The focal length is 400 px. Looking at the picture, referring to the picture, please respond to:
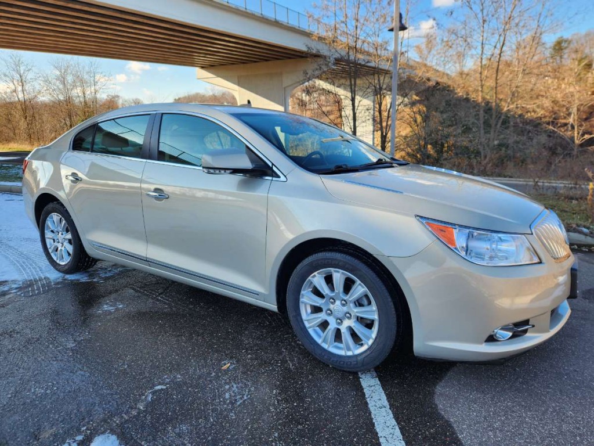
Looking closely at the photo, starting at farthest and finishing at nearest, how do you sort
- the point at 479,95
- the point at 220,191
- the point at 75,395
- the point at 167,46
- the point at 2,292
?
the point at 167,46
the point at 479,95
the point at 2,292
the point at 220,191
the point at 75,395

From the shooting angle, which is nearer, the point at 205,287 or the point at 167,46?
the point at 205,287

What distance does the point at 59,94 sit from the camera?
102ft

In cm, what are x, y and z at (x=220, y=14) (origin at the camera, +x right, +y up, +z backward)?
(-413, 1125, -2173)

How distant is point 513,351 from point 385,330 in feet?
2.19

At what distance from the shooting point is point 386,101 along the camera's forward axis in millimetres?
17422

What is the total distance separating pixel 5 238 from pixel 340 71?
14186mm

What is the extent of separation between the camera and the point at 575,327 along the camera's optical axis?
3.12 meters

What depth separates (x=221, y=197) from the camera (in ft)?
9.23

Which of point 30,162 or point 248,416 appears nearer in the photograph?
point 248,416

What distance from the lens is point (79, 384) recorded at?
2395mm

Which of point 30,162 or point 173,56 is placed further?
point 173,56

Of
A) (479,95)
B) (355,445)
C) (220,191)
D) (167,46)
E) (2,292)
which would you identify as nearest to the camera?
(355,445)

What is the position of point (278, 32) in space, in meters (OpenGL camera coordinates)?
(-1.18, 11.86, -25.09)

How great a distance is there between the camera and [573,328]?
3092 mm

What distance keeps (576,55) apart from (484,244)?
2329cm

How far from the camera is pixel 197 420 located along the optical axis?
6.93 feet

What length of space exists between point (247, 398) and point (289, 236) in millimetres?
976

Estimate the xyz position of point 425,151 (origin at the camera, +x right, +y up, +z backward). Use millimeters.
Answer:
(6090, 3395, -19047)

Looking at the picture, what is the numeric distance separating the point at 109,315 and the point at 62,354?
62 centimetres

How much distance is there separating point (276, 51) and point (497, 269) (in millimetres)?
29257

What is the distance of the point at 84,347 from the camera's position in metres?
2.83

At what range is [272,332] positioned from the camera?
10.0ft
